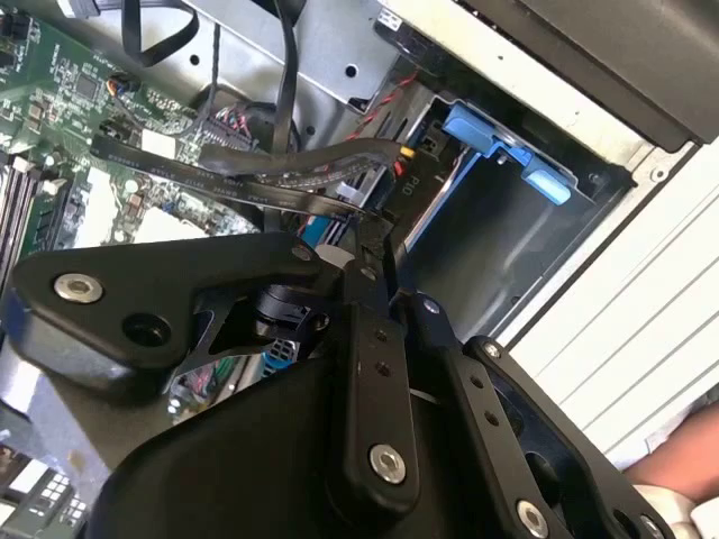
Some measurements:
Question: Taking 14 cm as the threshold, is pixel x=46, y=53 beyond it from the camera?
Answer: Yes.

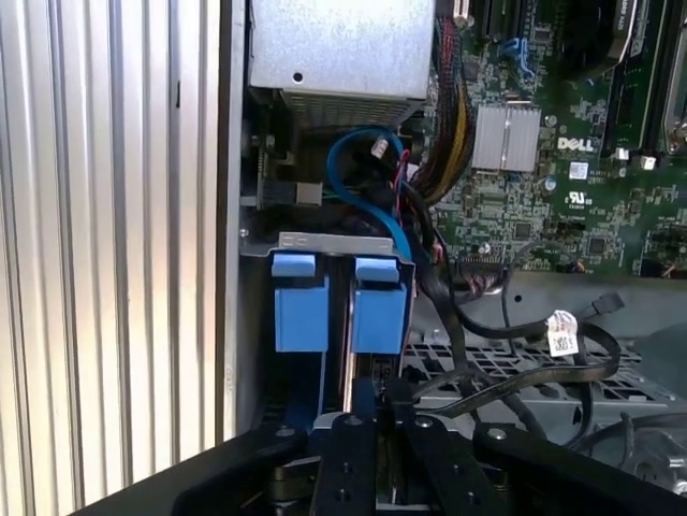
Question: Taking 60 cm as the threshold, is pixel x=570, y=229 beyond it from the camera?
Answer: No.

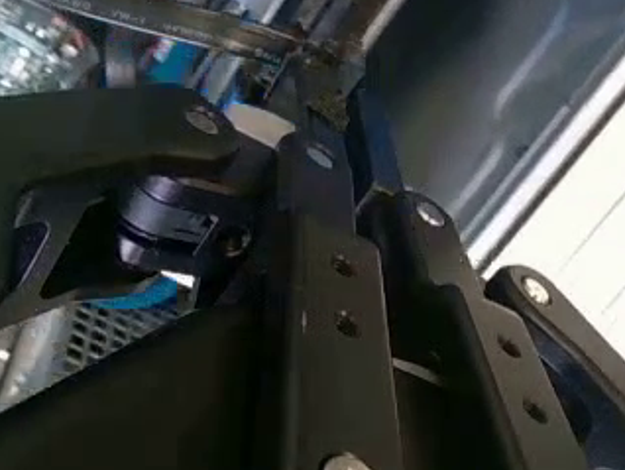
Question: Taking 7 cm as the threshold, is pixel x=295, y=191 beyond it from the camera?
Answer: Yes.

